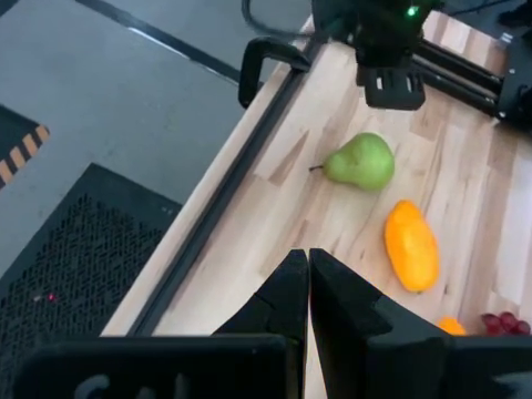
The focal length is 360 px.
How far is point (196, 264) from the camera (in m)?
0.42
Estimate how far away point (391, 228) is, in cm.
44.8
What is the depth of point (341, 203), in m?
0.48
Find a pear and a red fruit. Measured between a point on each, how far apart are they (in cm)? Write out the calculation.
Pear: at (357, 165), depth ≈ 45.5 cm
Red fruit: at (508, 320), depth ≈ 42.1 cm
Difference across the image ≈ 25.3 cm
Depth difference = 45.5 - 42.1 = 3.4 cm
Distance = sqrt(difference across the image^2 + depth difference^2) = sqrt(25.3^2 + 3.4^2) = 25.5 cm
